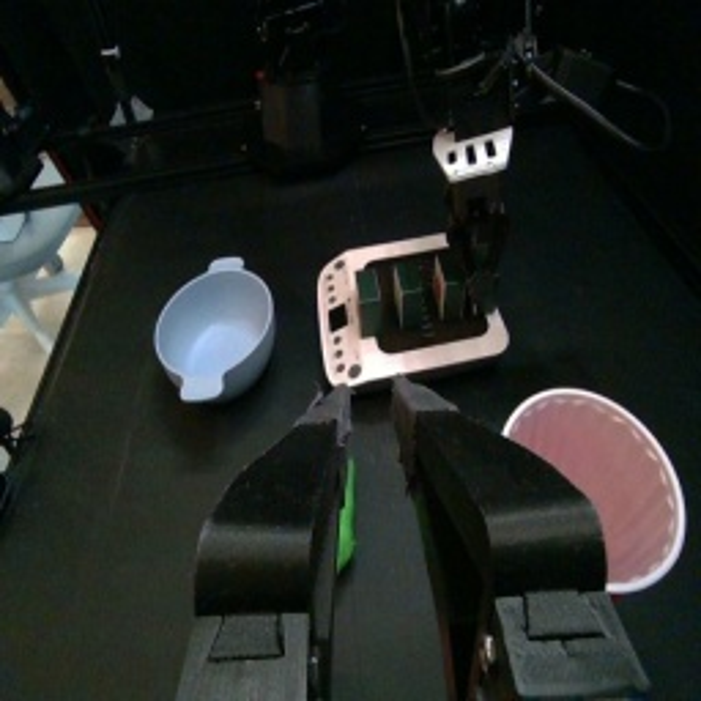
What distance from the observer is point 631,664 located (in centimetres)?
6.4

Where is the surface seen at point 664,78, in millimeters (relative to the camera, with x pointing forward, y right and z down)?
(468, 342, -223)

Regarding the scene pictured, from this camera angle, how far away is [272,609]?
0.230 ft

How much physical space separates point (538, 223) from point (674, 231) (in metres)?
0.143

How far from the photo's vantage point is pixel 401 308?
16.35 inches

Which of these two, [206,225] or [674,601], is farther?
[206,225]

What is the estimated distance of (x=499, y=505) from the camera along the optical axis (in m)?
0.075

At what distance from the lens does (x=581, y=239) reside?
1.691ft

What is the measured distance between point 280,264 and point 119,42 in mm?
408

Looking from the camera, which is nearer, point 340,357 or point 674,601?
point 674,601

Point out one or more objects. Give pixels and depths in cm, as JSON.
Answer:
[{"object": "tray", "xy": [414, 308], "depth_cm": 41.5}]

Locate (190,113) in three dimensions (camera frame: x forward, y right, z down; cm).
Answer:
(70.7, -26.8, -29.1)

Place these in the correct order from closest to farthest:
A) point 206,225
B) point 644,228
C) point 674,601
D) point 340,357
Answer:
point 674,601
point 340,357
point 644,228
point 206,225

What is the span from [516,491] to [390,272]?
0.382 m

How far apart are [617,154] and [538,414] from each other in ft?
1.320

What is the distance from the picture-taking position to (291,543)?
0.236 ft

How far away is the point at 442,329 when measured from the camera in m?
0.418

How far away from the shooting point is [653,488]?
26.1 centimetres
